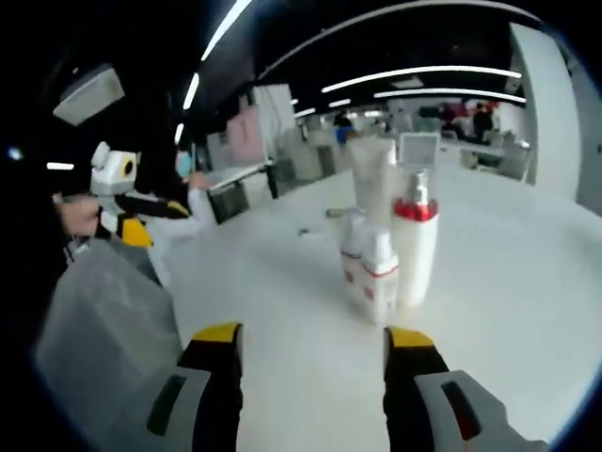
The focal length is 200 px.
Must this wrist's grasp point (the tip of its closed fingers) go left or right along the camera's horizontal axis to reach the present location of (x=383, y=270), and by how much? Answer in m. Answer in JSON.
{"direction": "right", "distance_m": 0.049}

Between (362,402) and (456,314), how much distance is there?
0.15 metres

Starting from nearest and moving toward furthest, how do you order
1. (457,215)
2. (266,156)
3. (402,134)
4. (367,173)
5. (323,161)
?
(367,173), (457,215), (266,156), (402,134), (323,161)

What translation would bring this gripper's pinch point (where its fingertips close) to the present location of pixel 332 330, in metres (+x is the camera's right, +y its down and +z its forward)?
(0.010, 0.054, 0.083)

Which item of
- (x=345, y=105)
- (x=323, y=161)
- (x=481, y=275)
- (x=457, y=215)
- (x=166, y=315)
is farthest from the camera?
(x=345, y=105)

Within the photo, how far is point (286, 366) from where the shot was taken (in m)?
0.18

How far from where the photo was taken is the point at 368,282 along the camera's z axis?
180 mm

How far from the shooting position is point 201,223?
0.68 meters

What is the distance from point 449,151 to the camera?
66.74 inches

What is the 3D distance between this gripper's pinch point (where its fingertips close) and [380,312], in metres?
0.09

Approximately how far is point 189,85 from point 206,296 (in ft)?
12.90

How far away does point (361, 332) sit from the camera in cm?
20.0

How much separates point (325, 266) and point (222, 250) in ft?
0.86

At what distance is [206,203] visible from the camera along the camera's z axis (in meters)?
0.73

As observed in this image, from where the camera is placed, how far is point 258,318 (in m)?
0.24

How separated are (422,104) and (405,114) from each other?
0.51 metres

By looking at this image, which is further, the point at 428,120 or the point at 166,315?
the point at 428,120

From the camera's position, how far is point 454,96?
2.77m

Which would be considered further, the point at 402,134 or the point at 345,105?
the point at 345,105

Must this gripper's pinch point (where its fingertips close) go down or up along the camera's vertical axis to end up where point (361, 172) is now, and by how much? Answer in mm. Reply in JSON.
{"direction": "up", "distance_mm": 122}

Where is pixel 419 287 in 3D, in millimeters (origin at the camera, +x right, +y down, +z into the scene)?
(117, 57, 193)

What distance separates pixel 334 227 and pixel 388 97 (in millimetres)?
4891

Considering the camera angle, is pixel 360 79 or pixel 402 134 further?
pixel 360 79

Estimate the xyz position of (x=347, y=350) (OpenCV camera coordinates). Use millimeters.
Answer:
(36, 121, 184)

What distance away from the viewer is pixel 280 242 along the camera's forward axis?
42.1cm

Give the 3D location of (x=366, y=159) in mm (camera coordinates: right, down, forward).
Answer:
(53, -77, 188)

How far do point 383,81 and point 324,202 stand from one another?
483.3 cm
